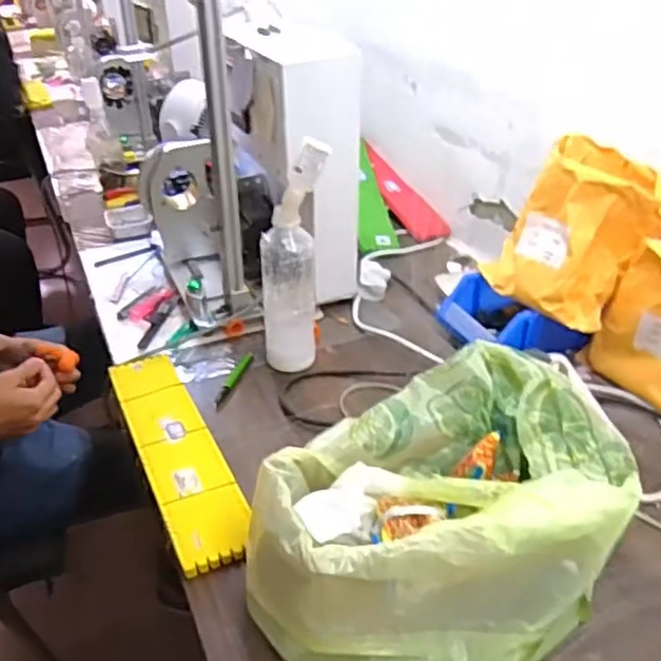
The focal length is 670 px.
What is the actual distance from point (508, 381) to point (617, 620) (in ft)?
0.71

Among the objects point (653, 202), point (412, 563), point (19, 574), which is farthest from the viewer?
point (19, 574)

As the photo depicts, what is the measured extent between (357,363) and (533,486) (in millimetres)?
370

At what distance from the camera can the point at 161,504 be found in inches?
25.54

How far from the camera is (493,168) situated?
102.9cm

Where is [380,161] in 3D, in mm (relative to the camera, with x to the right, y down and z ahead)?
(89, -322, 1327)

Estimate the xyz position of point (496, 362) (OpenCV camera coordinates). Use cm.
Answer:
(15.3, 3.1, 65.5)

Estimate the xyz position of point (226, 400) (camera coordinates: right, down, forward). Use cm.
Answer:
(-13.0, 8.6, 81.1)

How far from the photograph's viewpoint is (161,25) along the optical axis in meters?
1.51

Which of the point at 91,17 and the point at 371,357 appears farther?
the point at 91,17

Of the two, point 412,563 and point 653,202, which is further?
point 653,202

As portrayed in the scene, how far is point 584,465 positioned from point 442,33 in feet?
2.43

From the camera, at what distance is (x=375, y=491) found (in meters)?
0.57

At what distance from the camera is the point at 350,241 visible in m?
0.94

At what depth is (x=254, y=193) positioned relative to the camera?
3.474 ft

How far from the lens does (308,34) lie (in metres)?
0.88

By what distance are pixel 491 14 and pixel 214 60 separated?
1.366 ft

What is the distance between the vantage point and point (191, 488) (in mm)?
668

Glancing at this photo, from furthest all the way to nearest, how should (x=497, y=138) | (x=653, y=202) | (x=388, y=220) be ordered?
1. (x=388, y=220)
2. (x=497, y=138)
3. (x=653, y=202)

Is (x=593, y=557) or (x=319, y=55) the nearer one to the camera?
(x=593, y=557)

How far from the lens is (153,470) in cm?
68.9

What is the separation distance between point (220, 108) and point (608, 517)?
583 mm

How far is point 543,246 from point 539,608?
0.43 m
